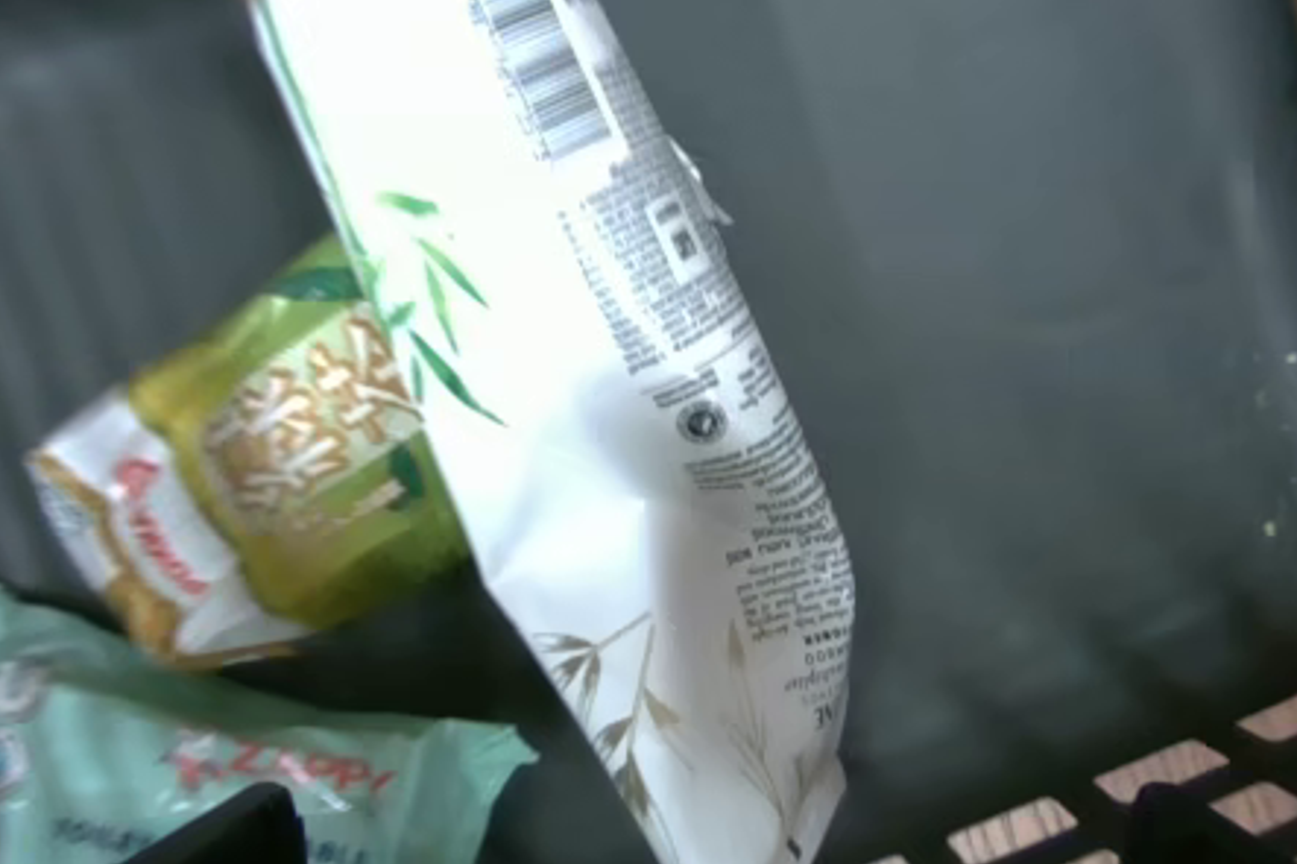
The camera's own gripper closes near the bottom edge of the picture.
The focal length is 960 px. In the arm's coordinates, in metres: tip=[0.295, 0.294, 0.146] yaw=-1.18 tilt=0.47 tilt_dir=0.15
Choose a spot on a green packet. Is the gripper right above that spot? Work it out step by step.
Green packet: at (244, 499)
Spot straight below the gripper: (638, 695)
Error right in the picture ~ -0.073 m
Error up in the picture ~ 0.033 m
Picture right, in the arm's axes = (cos(yaw), sin(yaw)) = (cos(-1.18), sin(-1.18)) = (0.381, -0.925)
Picture up, in the arm's axes = (-sin(yaw), cos(yaw)) = (0.925, 0.381)
Move = error right * picture right + error up * picture up = -0.073 * (0.381, -0.925) + 0.033 * (0.925, 0.381) = (0.003, 0.080) m
New position = tip + move = (0.295, 0.294) + (0.003, 0.080) = (0.298, 0.374) m
Length of the move = sqrt(0.003**2 + 0.080**2) = 0.080 m
Lined up (within 0.02 m)? 0.080 >= 0.02, so no
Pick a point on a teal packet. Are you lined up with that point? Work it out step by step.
Teal packet: at (62, 748)
Spot straight below the gripper: (638, 695)
Error right in the picture ~ -0.110 m
Error up in the picture ~ -0.016 m
Picture right, in the arm's axes = (cos(yaw), sin(yaw)) = (cos(-1.18), sin(-1.18)) = (0.381, -0.925)
Picture up, in the arm's axes = (-sin(yaw), cos(yaw)) = (0.925, 0.381)
Move = error right * picture right + error up * picture up = -0.110 * (0.381, -0.925) + (-0.016) * (0.925, 0.381) = (-0.057, 0.096) m
New position = tip + move = (0.295, 0.294) + (-0.057, 0.096) = (0.238, 0.390) m
Length of the move = sqrt((-0.057)**2 + 0.096**2) = 0.112 m
Lined up (within 0.02 m)? 0.112 >= 0.02, so no
